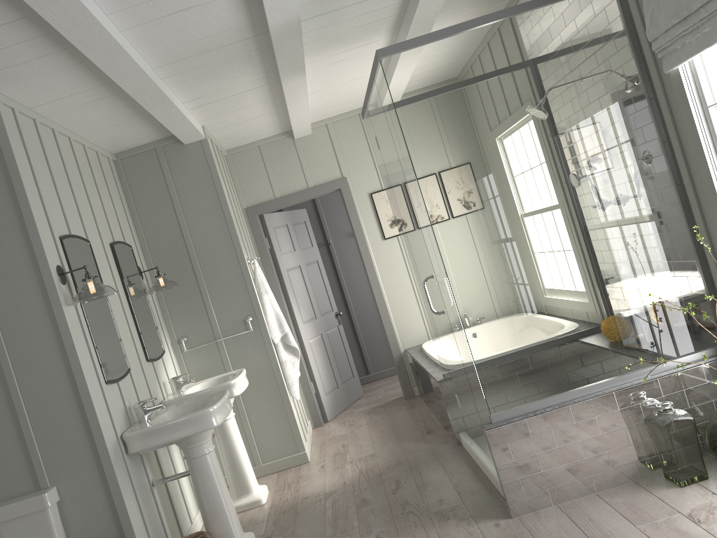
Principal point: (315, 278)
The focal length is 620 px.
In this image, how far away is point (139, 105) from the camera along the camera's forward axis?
397cm

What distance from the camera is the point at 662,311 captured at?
9.87 feet

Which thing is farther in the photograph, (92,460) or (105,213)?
(105,213)

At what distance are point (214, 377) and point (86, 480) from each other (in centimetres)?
155

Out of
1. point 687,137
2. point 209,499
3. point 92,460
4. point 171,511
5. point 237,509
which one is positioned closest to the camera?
point 687,137

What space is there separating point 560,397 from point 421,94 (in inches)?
63.6

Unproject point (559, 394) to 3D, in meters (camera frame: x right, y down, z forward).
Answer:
(1.19, 0.56, 3.01)

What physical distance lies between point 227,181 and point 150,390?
6.96 feet

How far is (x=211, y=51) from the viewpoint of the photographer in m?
3.48

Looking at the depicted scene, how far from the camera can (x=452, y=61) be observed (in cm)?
300

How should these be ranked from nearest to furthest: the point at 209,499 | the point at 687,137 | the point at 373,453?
the point at 687,137, the point at 209,499, the point at 373,453

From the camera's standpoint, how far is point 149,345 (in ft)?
14.0

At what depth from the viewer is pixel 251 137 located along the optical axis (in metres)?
5.70

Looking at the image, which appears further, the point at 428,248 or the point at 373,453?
the point at 373,453

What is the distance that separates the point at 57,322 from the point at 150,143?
85.2 inches

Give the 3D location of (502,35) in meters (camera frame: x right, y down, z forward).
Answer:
(0.91, -1.18, 3.00)

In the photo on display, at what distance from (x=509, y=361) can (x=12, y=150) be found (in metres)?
2.69

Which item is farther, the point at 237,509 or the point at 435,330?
the point at 237,509

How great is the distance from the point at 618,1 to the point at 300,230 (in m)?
3.91

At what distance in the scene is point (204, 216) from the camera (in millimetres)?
4894

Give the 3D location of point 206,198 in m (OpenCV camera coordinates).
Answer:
(-0.85, -0.63, 4.89)

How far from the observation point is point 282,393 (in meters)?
4.90

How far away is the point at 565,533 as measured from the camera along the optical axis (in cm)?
272
